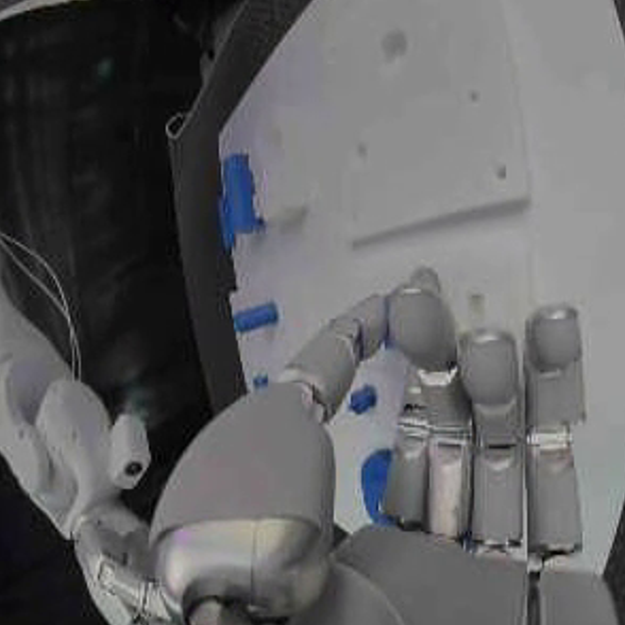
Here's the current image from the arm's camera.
Operator: Camera distance of pixel (147, 285)? Round it.
Robot: 24in
Operator: Give the depth of the small blue peg at (364, 398) relative to the camera. Round it.
Robot: 8in
Operator: depth from camera for pixel (602, 362)
Round it.
Robot: 3in
Operator: Would pixel (409, 222) be farther from the viewpoint than pixel (183, 402)?
Robot: No
